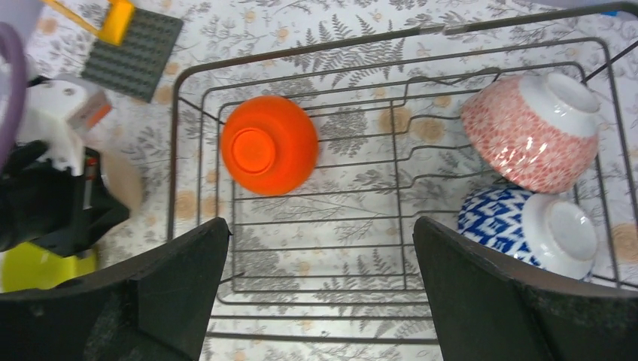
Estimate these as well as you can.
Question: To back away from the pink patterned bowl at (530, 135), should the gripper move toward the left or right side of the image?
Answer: left

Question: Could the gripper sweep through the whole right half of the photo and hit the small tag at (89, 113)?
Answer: no

